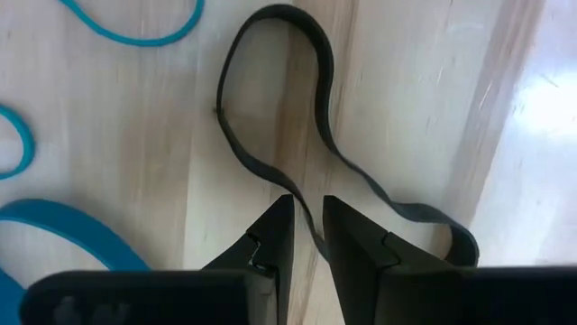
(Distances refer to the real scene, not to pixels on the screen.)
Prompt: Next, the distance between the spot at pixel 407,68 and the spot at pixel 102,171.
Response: About 0.124 m

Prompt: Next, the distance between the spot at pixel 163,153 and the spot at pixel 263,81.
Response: About 0.047 m

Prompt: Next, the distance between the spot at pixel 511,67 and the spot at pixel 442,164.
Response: About 0.048 m

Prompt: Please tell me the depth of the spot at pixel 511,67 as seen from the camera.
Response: About 0.121 m

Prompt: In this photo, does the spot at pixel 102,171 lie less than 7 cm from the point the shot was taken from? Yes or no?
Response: No

